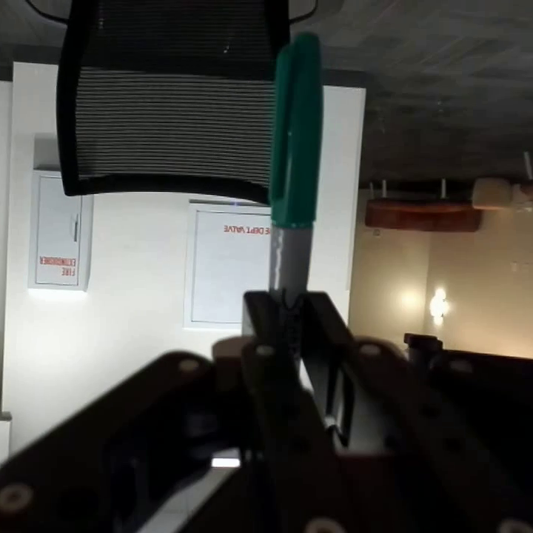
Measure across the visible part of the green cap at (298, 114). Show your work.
Actual size ~ 5.0 cm
Edges: (291, 228), (303, 34)
Apparent size = sqrt((303 - 291)**2 + (228 - 34)**2) = 194 px
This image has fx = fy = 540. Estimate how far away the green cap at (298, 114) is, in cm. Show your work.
Depth = focal length * actual size / apparent size = 540 * 5.0 / 194 = 13.9 cm
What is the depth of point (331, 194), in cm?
369.4
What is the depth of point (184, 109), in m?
1.053
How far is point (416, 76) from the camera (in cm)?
337.1
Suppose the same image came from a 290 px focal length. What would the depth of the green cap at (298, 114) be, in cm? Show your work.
Depth = focal length * actual size / apparent size = 290 * 5.0 / 194 = 7.5 cm
